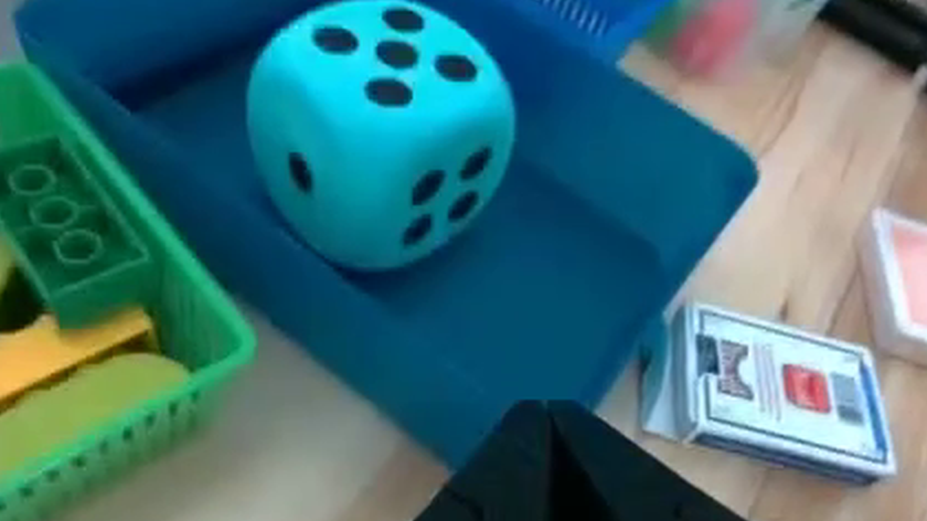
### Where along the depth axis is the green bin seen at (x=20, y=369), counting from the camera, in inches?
~8 in.

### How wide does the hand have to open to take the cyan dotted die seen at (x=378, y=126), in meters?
~0.10 m.

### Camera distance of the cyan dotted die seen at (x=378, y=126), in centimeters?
~24 cm.

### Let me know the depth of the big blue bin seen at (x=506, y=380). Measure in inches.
~12 in.

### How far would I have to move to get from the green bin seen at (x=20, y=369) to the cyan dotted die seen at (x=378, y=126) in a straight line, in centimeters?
~13 cm.

